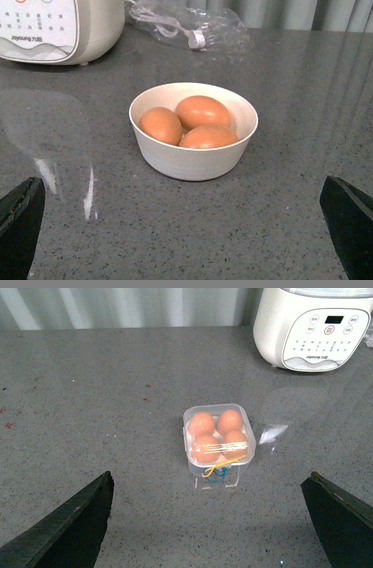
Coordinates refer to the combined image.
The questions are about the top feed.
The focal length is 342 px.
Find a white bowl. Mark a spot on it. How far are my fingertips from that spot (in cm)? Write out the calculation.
Where the fingertips would meet: at (175, 187), depth ≈ 10.0 cm
White bowl: at (189, 165), depth ≈ 28.2 cm
Forward = object depth - fingertip depth = 28.2 - 10.0 = 18.2 cm
Right of the fingertips ≈ 2.6 cm
Down from the fingertips ≈ 2.2 cm
Total distance = √(forward² + right² + down²) = √(18.2² + 2.6² + 2.2²) = 18.5 cm
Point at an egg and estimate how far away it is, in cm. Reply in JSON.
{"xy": [203, 110], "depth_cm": 33.2}
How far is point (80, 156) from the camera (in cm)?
33.3
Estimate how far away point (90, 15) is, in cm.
45.9
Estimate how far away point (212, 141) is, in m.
0.28
